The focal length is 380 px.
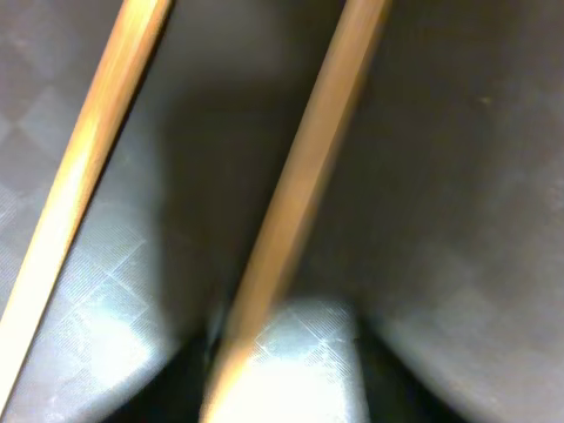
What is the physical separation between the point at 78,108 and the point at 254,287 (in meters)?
0.057

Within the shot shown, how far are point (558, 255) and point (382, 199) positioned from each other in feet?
0.156

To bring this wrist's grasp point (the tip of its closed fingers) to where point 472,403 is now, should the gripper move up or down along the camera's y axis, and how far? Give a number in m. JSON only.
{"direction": "down", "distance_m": 0.019}

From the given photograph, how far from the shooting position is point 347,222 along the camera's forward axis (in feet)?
0.298

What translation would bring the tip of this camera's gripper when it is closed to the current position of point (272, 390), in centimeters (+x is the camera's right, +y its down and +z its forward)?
(-0.1, 1.4, 0.8)

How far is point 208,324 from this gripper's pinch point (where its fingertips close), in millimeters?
18

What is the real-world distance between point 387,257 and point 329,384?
39 mm

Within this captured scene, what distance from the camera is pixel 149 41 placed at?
7.9cm

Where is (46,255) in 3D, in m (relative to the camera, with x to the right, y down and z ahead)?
(-0.057, 0.011, 0.090)

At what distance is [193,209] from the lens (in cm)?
8.9

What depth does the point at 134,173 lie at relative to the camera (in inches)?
3.39

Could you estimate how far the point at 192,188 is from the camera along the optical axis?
0.087 meters

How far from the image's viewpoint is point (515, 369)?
0.104 meters

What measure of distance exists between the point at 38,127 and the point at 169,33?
3.6 cm

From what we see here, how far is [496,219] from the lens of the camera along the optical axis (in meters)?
0.092

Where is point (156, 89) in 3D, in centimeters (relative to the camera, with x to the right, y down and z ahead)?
(-2.7, -2.6, 8.1)

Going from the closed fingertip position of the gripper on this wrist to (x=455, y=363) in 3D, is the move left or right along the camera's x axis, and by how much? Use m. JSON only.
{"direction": "right", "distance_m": 0.048}

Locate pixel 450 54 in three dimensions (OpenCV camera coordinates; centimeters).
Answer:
(3.6, -3.4, 8.1)

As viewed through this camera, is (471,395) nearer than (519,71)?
No

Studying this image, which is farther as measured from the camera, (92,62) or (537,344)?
(537,344)

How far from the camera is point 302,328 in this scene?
98 millimetres

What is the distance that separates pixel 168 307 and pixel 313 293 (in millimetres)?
36

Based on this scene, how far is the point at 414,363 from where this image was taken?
102 millimetres

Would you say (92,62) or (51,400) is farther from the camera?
(51,400)
